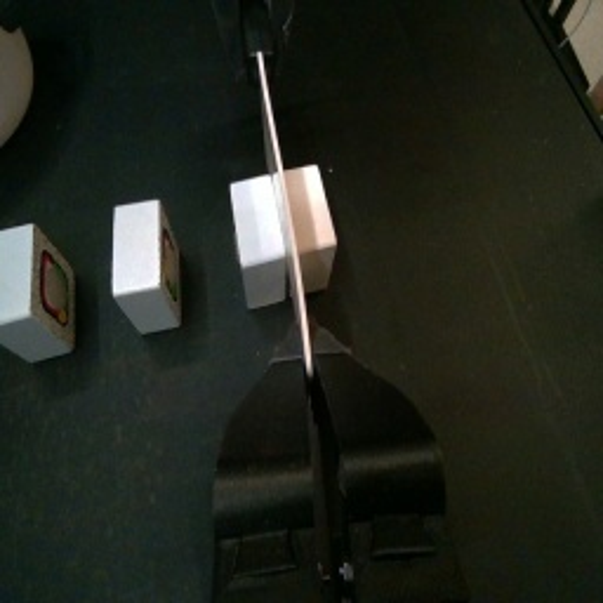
### what's the real distance the surface at [62, 107] to the surface at [505, 382]
[mm]
278 millimeters

### I'd like to know the distance between the surface at [446, 323] and the surface at [590, 378]. [mm]
72 millimeters

### how far apart the surface at [135, 227] and the surface at [568, 305]
[mm]
217 millimeters

### Is it more than 400 millimeters from the camera to the surface at [55, 208]? (yes/no)
No

### Given 220 millimeters, is the surface at [135, 227] nearer the camera than that? (yes/no)
Yes

